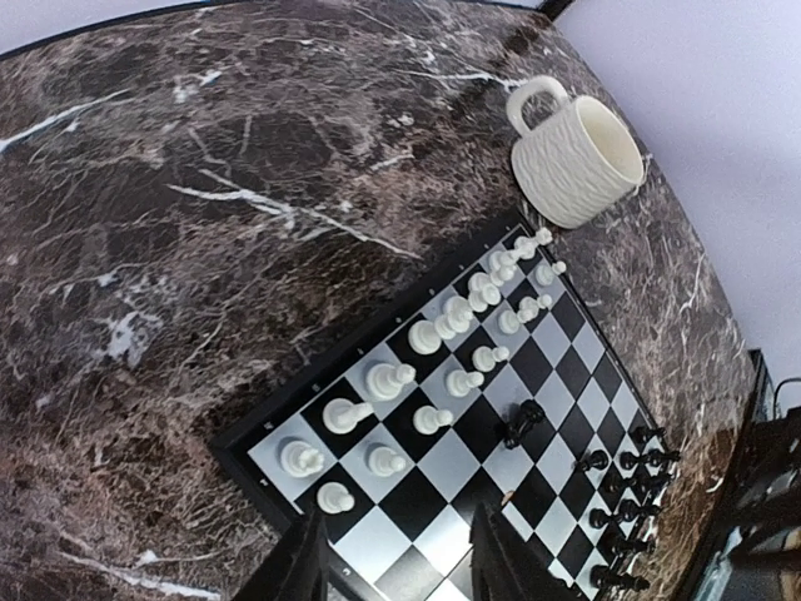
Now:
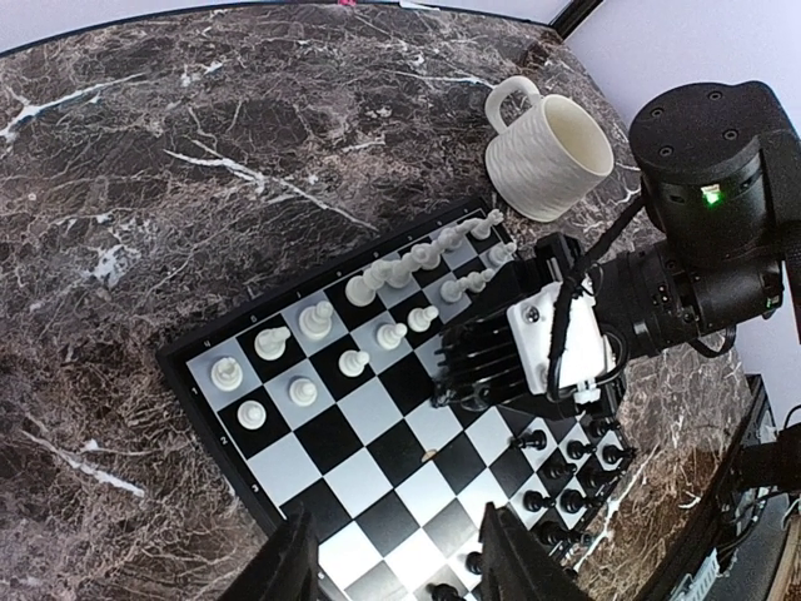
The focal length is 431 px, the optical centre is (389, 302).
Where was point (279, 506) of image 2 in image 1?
[374, 583]
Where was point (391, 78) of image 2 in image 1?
[406, 79]
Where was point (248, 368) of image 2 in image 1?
[320, 446]
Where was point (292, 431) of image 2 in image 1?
[376, 504]
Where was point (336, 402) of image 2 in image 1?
[416, 464]
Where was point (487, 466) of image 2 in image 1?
[557, 495]
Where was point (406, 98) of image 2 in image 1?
[424, 102]
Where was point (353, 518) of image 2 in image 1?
[445, 576]
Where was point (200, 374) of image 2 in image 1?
[268, 464]
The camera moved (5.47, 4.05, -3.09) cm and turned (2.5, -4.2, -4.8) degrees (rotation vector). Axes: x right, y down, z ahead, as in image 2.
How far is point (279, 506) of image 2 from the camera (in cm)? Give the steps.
Match in image 1: (374, 583)
Lens distortion: too large to triangulate
Estimated depth ~ 21.7 cm
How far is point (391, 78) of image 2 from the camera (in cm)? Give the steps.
Match in image 1: (406, 79)
Lens distortion: too large to triangulate
Estimated depth ~ 38.5 cm
